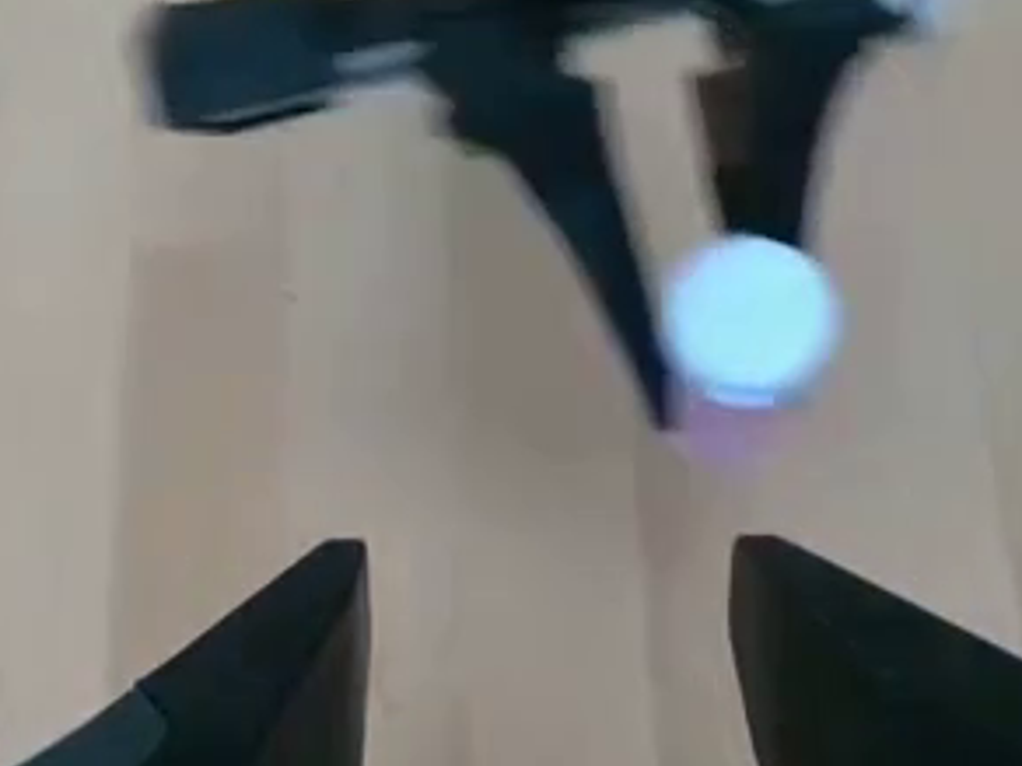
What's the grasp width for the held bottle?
Around 2.7 centimeters

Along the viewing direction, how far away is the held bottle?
Around 17.9 centimeters

